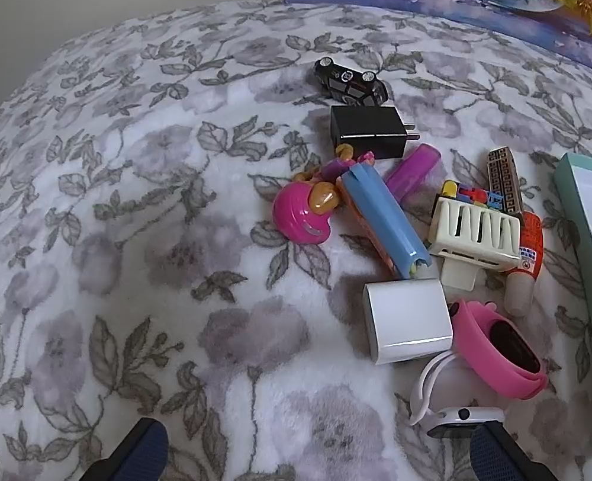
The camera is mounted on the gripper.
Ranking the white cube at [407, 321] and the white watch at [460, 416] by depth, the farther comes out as the white cube.
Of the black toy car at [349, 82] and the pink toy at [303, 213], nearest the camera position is the pink toy.
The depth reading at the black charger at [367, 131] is 25.1 centimeters.
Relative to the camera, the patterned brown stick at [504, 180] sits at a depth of 22.8 centimeters.
